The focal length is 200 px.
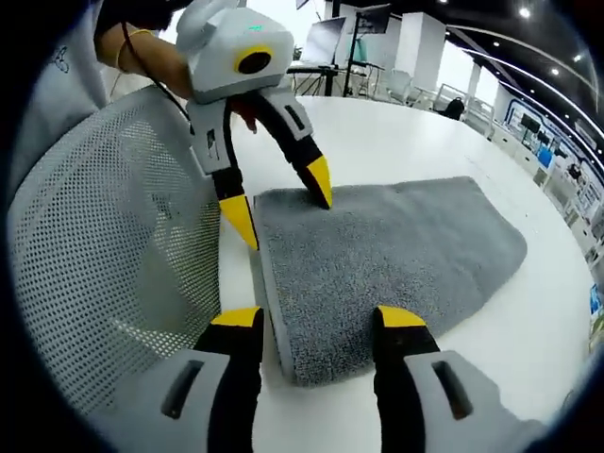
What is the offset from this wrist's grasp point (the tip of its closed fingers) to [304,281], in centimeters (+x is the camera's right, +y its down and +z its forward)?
(-1.7, -1.1, 0.9)

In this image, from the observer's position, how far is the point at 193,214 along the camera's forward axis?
173 millimetres

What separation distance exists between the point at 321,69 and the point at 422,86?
13.710 feet

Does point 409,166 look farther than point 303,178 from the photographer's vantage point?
Yes

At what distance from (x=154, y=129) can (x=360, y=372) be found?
0.896ft

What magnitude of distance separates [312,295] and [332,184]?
15.7cm

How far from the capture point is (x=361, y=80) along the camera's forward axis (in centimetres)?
185.4

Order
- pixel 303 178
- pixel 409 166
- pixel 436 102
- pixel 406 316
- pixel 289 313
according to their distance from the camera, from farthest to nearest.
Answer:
pixel 436 102 > pixel 409 166 > pixel 303 178 > pixel 289 313 > pixel 406 316

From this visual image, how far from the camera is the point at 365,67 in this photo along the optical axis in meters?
1.45

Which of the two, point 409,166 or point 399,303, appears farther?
point 409,166

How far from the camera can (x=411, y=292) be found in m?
0.14

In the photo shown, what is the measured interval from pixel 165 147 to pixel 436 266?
0.961 ft

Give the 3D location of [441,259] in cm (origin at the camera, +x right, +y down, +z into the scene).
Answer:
(12.4, 3.8, 16.1)

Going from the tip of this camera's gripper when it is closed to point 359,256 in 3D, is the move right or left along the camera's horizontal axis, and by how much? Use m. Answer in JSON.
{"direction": "right", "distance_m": 0.027}

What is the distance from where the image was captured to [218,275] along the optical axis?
0.507 feet

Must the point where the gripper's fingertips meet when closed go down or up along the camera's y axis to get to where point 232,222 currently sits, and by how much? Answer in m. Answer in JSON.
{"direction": "up", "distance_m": 0.053}

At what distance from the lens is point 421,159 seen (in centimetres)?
33.5

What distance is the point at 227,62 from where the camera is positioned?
90mm

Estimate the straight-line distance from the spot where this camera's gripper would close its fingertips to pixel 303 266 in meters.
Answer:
0.03

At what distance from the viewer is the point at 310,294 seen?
130 mm

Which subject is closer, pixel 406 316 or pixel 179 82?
pixel 406 316

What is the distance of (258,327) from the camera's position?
3.57 inches

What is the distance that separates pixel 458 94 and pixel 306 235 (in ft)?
10.66

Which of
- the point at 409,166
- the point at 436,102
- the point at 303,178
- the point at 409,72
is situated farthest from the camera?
the point at 409,72

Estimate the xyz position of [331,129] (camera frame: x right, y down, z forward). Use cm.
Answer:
(4.0, -18.8, 38.6)

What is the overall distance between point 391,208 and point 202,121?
201mm

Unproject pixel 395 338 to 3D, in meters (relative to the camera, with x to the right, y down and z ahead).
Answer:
(0.036, 0.051, 0.069)
